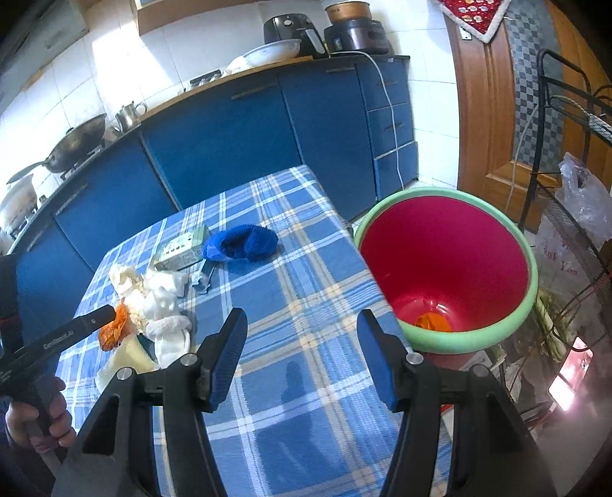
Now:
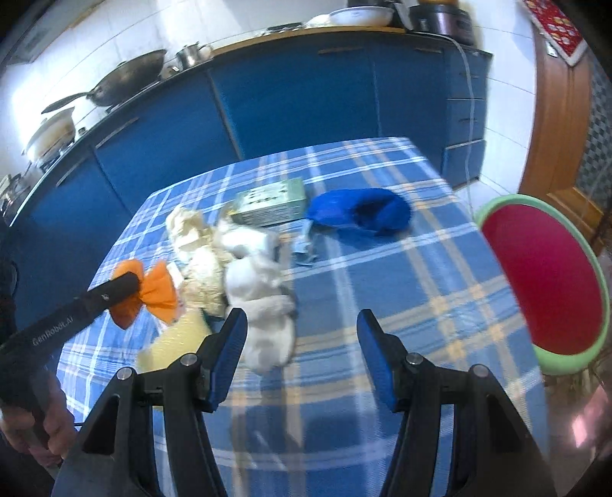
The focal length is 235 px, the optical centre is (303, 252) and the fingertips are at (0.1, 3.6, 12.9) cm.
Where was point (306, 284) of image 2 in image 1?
[203, 307]
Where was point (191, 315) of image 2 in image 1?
[131, 339]
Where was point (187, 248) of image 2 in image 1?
[126, 293]
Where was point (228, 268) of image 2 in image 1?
[144, 302]
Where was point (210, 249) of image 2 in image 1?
[139, 291]
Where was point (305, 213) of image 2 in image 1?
[203, 254]
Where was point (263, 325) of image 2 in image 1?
[167, 337]
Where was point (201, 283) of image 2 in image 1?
[137, 314]
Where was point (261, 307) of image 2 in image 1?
[163, 324]
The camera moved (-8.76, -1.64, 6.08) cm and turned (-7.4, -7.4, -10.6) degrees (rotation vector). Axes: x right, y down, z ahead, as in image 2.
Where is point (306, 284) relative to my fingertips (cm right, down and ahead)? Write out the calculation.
Match in image 1: (203, 307)
Lens distortion: too large to triangulate
Estimated depth ~ 19.6 cm
Right of the camera = (x - centre x) * depth / focal length = (306 - 303) * 19.6 / 235 = 0.3 cm
Down from the camera = (y - centre y) * depth / focal length = (284 - 252) * 19.6 / 235 = 2.7 cm
Offset = (right, down, depth) - fingertips = (0.3, 2.7, 19.6) - (0.1, 3.6, 12.9) = (0.2, -0.9, 6.7) cm
Would closing now pinch that exact spot? no
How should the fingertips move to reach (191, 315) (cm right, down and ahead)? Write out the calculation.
Match in image 1: (131, 339)
Lens distortion: too large to triangulate
Estimated depth ~ 16.4 cm
Right of the camera ~ -8.7 cm
Down from the camera ~ 4.9 cm
Offset = (right, down, depth) - fingertips = (-8.7, 4.9, 16.4) - (0.1, 3.6, 12.9) = (-8.8, 1.3, 3.5) cm
Would closing now pinch that exact spot? no
